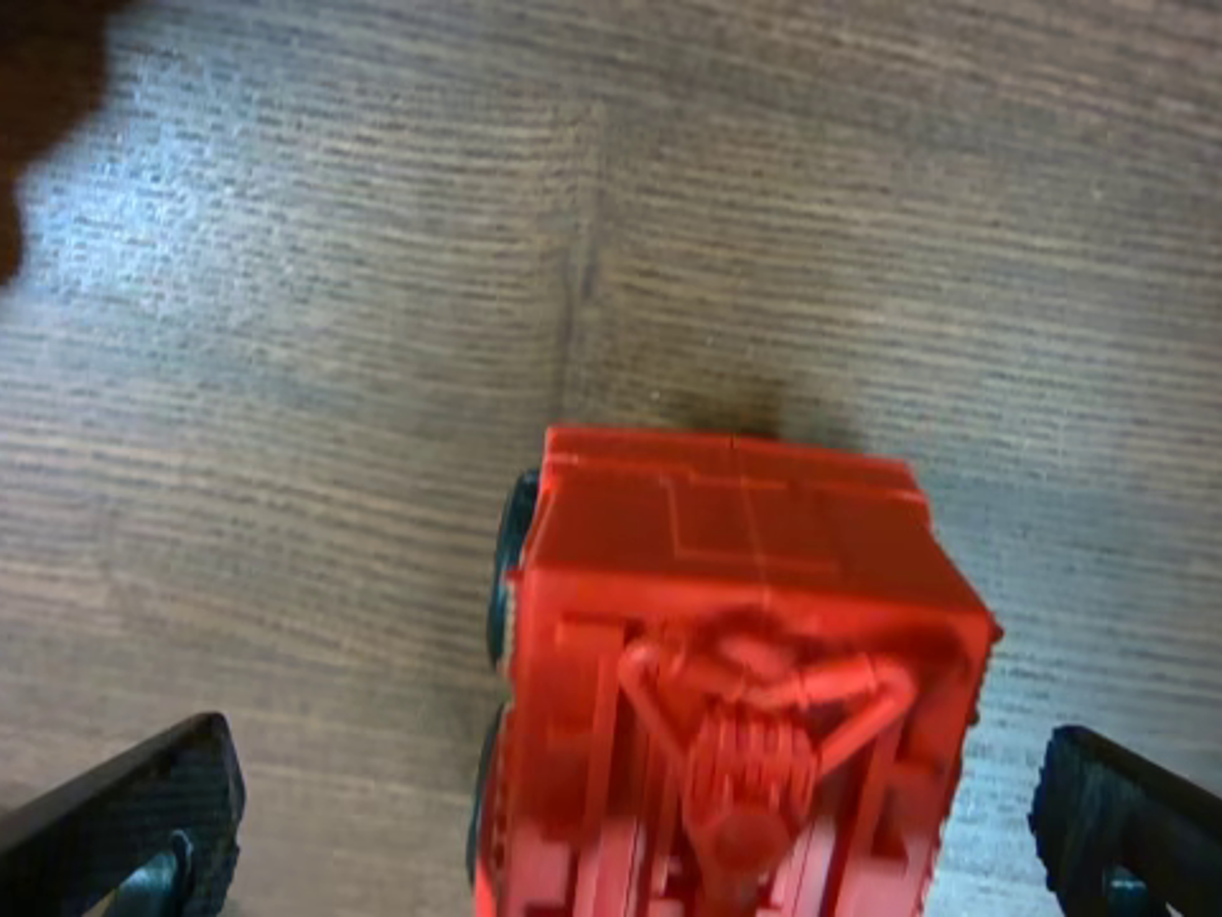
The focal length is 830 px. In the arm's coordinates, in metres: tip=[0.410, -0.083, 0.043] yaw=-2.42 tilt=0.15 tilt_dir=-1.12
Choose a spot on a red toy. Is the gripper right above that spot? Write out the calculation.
Red toy: at (747, 632)
Going straight down, the gripper lands at: (650, 759)
Error right in the image ≈ 0.008 m
Error up in the image ≈ 0.023 m
Image right, in the arm's axes = (cos(yaw), sin(yaw)) = (cos(-2.42), sin(-2.42)) = (-0.751, -0.661)
Image up, in the arm's axes = (-sin(yaw), cos(yaw)) = (0.661, -0.751)
Move = error right · image right + error up · image up = 0.008 · (-0.751, -0.661) + 0.023 · (0.661, -0.751) = (0.009, -0.023) m
Target = tip + move = (0.410, -0.083) + (0.009, -0.023) = (0.419, -0.106) m
Distance to move = √(0.009² + (-0.023)²) = 0.025 m
Lined up (within 0.02 m)? 0.025 ≥ 0.02, so no
